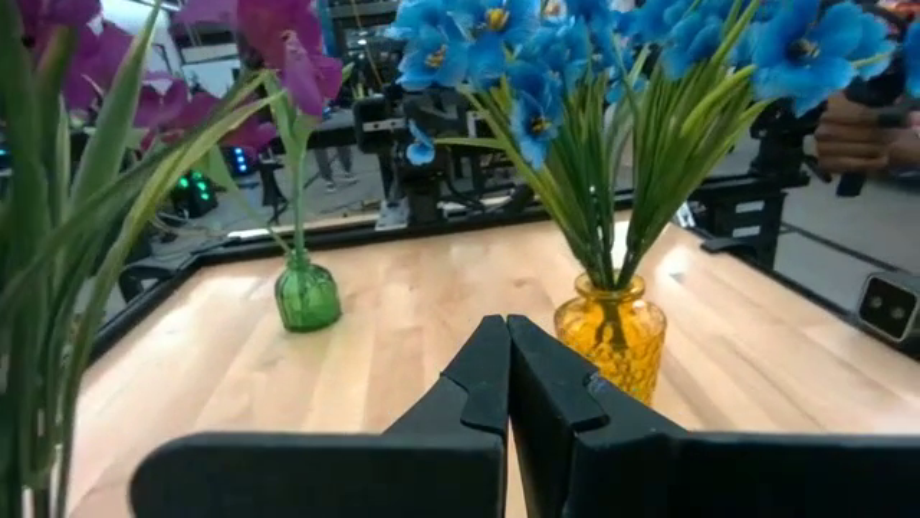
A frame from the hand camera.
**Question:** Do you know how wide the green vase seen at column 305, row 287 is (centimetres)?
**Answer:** Approximately 6.1 centimetres.

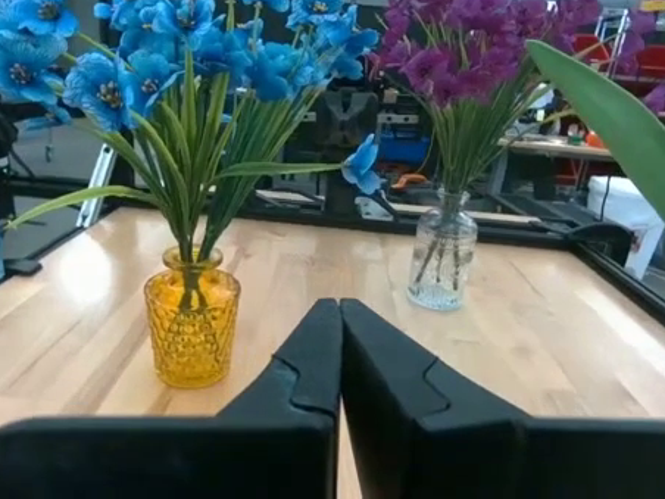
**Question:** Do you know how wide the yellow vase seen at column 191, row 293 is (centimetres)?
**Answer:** Approximately 6.3 centimetres.

